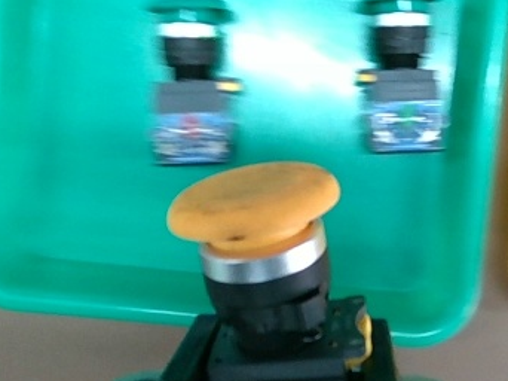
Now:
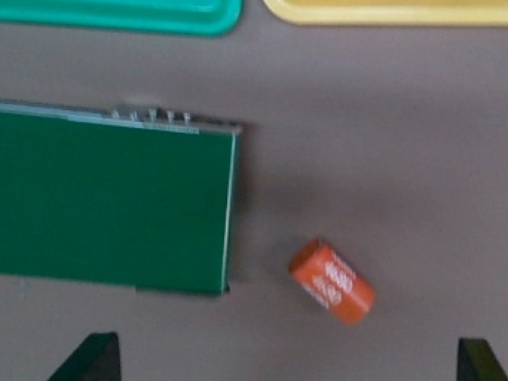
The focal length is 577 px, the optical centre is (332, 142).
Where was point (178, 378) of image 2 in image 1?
out of view
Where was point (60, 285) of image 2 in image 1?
out of view
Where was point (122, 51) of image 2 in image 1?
hidden
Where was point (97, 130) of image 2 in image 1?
out of view
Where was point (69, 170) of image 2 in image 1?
out of view
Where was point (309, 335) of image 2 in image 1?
out of view
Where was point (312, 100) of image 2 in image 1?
out of view
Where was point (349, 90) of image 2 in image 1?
out of view
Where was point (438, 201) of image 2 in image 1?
out of view
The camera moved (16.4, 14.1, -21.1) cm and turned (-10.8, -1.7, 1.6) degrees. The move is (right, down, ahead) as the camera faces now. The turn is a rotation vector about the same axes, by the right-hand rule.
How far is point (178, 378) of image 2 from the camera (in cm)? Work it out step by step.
Match in image 1: out of view, so can't triangulate
Depth ≈ 61.4 cm
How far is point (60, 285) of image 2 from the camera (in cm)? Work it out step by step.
Match in image 1: out of view, so can't triangulate
Depth ≈ 58.5 cm
